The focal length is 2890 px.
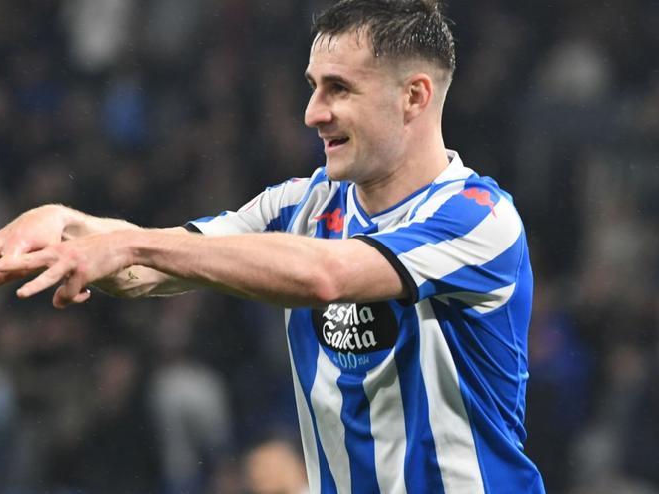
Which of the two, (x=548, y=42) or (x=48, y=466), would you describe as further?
(x=548, y=42)

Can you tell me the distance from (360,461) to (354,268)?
1.09 meters

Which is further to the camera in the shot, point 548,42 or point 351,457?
point 548,42

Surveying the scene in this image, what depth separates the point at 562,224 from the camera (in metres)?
18.7

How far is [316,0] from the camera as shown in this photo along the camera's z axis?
20.4 m

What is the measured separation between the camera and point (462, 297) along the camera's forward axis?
267 inches

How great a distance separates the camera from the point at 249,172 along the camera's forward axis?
19074mm

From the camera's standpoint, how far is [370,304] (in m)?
6.97

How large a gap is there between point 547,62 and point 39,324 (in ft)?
13.7

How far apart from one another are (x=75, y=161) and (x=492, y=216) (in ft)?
41.1

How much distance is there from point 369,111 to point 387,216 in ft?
0.96

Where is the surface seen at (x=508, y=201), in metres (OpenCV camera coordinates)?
(0.43, -0.11, 7.00)

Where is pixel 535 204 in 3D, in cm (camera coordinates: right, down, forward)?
(134, -28, 1887)

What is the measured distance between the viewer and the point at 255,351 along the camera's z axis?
17.7 m

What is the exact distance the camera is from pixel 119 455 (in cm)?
1675

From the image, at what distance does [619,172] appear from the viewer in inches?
748

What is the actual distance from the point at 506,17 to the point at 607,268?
2.51 metres

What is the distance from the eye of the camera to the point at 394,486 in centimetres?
699

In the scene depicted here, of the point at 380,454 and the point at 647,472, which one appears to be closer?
the point at 380,454

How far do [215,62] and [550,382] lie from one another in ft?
15.1

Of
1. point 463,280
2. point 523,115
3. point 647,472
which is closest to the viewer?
point 463,280

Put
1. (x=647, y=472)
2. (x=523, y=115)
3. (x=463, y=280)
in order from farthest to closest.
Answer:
(x=523, y=115)
(x=647, y=472)
(x=463, y=280)

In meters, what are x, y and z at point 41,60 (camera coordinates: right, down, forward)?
(-2.05, -1.33, 20.59)
